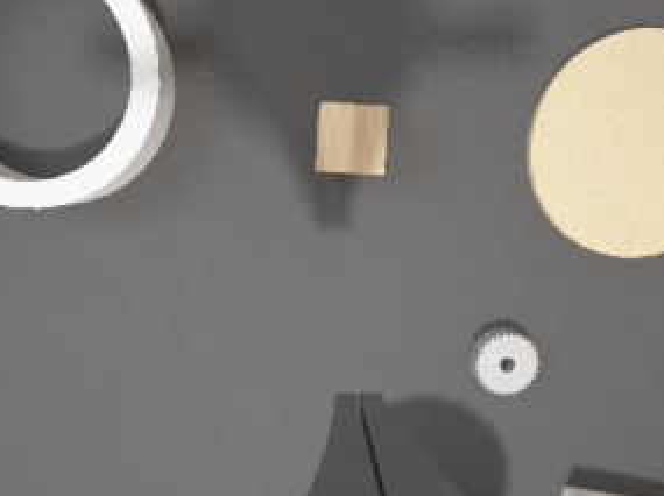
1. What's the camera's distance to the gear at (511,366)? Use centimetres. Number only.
22.7
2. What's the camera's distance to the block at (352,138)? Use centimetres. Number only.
19.4
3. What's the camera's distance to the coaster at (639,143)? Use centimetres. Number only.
22.1
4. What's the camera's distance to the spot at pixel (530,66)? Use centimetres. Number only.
21.8
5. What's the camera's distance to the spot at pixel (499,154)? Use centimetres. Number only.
22.2
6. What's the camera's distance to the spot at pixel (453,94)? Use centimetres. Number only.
21.8
